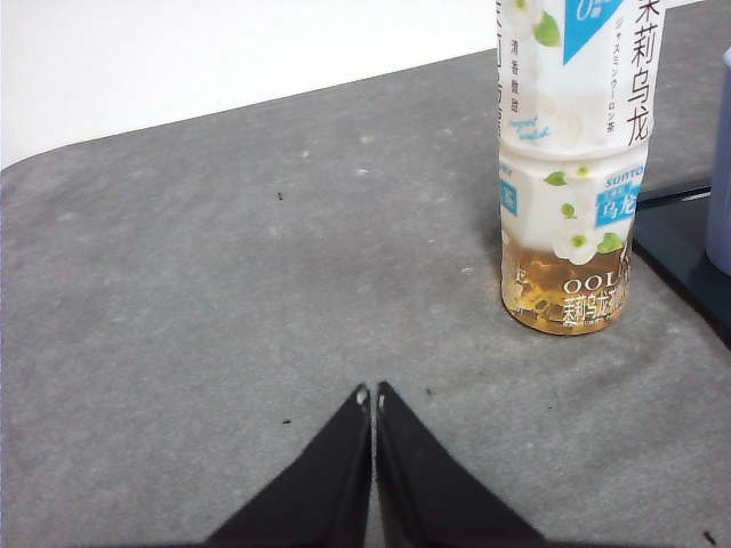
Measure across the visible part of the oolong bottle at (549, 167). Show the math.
Physical size: about 5.9 cm
Edges: (498, 167), (644, 167)
Size in the image = 644 - 498 = 146 px
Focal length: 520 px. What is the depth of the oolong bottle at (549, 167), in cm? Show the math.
Distance from the camera = focal length * physical size / size in the image = 520 * 5.9 / 146 = 21.0 cm
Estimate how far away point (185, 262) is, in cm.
38.6
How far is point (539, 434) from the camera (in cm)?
22.7
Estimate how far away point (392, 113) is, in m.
0.549
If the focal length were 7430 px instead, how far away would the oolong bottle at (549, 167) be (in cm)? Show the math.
Distance from the camera = focal length * physical size / size in the image = 7430 * 5.9 / 146 = 300.3 cm
